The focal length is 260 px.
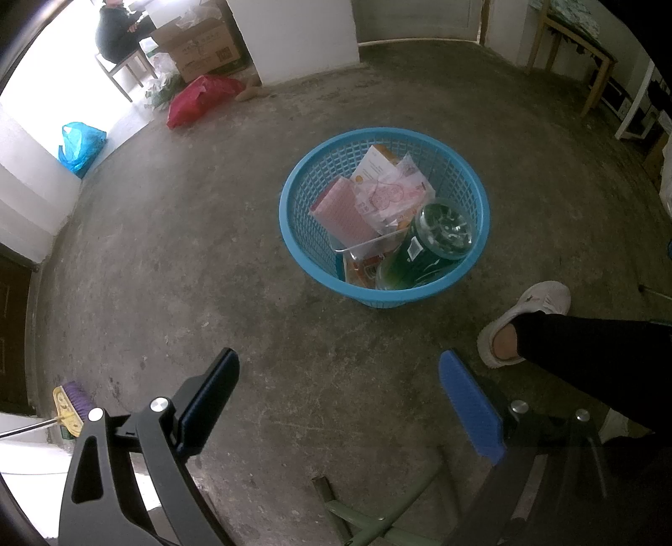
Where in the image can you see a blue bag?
(77, 145)

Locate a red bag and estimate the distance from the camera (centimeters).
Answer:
[197,98], 69.9 centimeters

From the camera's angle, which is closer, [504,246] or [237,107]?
[504,246]

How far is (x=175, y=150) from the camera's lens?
0.749 metres

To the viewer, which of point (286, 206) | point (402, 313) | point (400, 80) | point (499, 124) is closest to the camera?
point (286, 206)

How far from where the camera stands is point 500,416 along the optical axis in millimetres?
65

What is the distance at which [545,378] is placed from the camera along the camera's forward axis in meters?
0.372

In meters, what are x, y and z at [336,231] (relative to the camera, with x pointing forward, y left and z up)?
(0.359, 0.000, 0.075)

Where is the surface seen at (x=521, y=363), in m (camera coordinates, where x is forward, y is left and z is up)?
(0.392, -0.357, -0.151)

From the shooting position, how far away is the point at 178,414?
0.212 feet

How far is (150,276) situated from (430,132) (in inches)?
33.59

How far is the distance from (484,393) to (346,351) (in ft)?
1.259

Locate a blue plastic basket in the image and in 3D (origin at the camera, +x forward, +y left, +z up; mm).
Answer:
[293, 234], at (294, 49, 58)

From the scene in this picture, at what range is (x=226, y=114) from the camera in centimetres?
76.0

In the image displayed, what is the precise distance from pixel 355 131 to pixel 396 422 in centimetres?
47.1

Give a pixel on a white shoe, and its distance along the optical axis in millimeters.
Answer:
[552,298], 367 millimeters

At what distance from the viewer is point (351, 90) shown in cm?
68.9

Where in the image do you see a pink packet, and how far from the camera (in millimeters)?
(342,212), 348 millimeters

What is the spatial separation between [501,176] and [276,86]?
848 millimetres

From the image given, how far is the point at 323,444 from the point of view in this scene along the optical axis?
406 mm

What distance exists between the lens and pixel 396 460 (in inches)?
14.90

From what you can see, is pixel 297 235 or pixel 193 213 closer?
pixel 297 235

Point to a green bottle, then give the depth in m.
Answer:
(424, 248), 0.251 m
